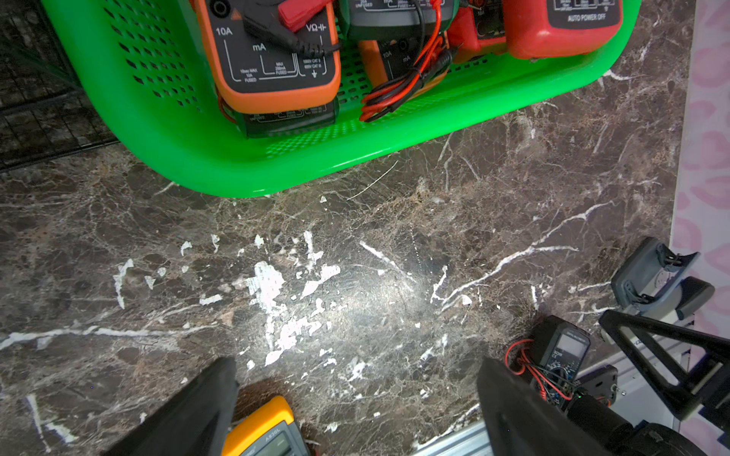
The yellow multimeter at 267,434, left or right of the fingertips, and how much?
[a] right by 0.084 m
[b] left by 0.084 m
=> b
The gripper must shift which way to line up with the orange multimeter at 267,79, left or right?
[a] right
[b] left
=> b
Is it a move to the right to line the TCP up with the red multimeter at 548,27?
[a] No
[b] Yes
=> b
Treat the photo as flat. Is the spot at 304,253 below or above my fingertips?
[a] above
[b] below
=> a
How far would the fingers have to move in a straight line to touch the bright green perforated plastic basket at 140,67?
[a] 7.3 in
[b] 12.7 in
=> a
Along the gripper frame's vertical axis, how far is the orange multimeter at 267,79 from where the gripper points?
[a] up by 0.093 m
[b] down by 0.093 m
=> a
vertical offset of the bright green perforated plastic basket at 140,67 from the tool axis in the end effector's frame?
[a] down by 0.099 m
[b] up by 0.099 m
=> b
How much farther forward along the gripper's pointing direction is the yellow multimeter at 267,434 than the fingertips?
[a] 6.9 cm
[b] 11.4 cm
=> a
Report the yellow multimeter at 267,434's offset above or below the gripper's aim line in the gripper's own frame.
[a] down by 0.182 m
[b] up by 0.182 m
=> a
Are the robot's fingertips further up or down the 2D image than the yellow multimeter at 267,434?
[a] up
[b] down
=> a
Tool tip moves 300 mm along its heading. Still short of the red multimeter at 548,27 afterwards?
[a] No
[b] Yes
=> a
